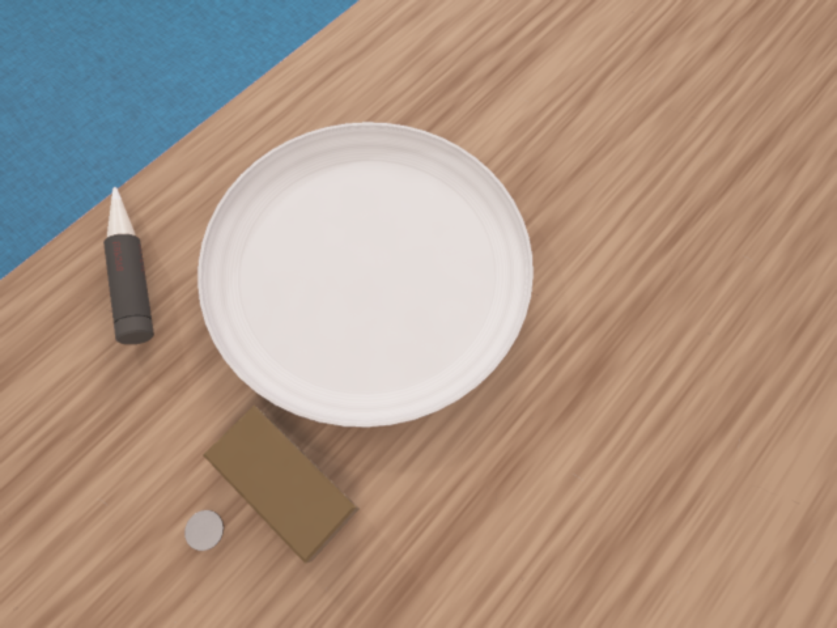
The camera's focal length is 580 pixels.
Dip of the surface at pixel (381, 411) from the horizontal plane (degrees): 24
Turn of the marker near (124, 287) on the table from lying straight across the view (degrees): 74
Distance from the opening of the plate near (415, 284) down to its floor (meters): 0.012
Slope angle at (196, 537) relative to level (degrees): 0
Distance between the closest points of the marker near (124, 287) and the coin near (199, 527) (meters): 0.097
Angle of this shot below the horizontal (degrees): 70
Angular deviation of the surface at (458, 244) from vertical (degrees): 90
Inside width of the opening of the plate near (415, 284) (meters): 0.184
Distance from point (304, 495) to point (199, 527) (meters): 0.060
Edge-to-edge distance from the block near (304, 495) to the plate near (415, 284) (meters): 0.006
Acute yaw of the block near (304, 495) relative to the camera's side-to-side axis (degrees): 43
